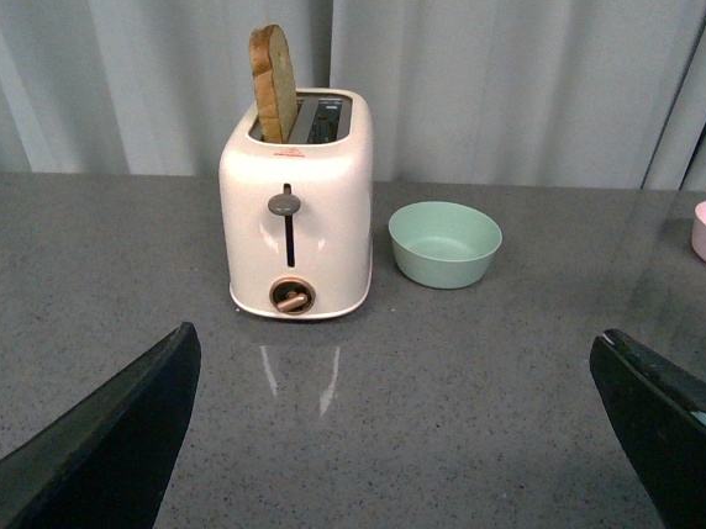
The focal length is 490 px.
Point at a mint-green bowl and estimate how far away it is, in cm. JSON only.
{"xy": [444, 242], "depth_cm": 57.9}
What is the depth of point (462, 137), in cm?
69.2
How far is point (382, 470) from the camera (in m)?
0.34
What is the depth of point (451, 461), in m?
0.34
